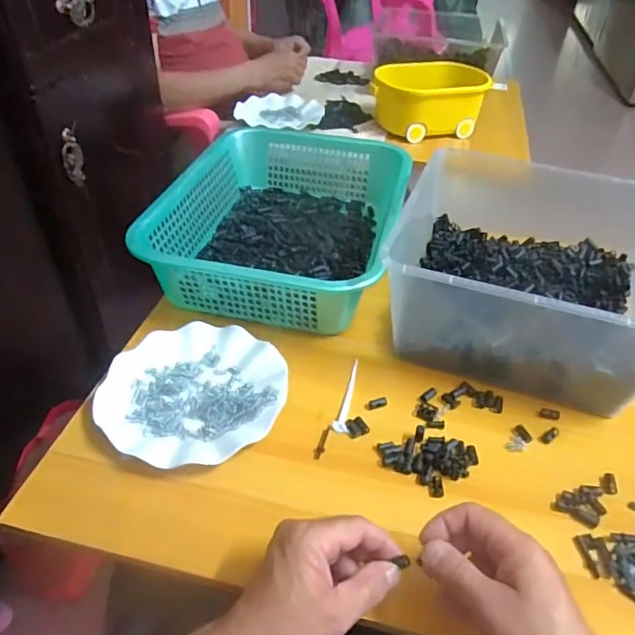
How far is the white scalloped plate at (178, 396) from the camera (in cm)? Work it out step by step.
Edge pixels: (92, 398), (287, 397)
True size ≈ 20.2 cm
Size in pixels = √((287 - 92)² + (398 - 397)²) = 195 px
Focal length ≈ 530 px
Depth = focal length · true size / size in pixels = 530 · 20.2 / 195 = 54.9 cm
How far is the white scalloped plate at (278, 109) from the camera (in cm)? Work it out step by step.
Edge pixels: (234, 108), (324, 113)
True size ≈ 19.9 cm
Size in pixels = √((324 - 234)² + (113 - 108)²) = 90 px
Depth = focal length · true size / size in pixels = 530 · 19.9 / 90 = 117.2 cm
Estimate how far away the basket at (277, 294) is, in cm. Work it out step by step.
Edge pixels: (125, 233), (391, 231)
True size ≈ 36.8 cm
Size in pixels = √((391 - 125)² + (233 - 231)²) = 266 px
Depth = focal length · true size / size in pixels = 530 · 36.8 / 266 = 73.3 cm
